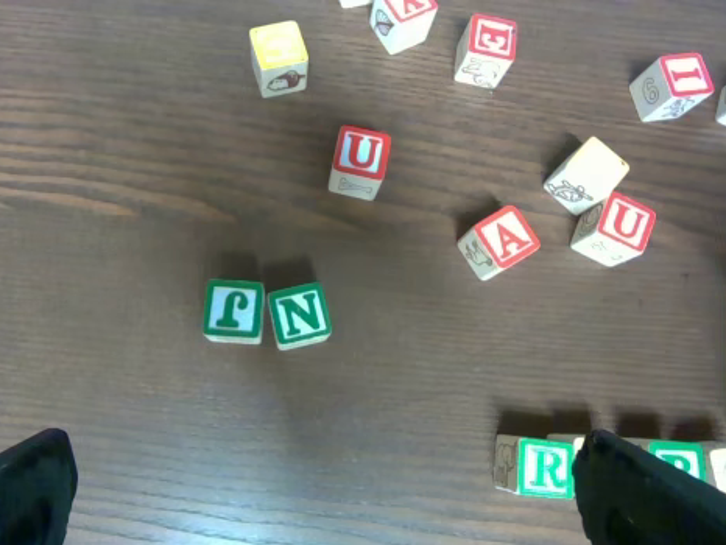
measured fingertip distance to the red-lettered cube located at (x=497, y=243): 222 mm
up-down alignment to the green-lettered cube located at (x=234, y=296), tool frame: down: 53 mm
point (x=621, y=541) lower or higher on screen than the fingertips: lower
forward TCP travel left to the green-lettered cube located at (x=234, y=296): 166 mm
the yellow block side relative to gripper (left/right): left
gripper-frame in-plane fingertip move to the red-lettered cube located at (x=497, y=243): right: 101 mm; down: 34 mm
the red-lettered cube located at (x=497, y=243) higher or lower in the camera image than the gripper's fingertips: higher
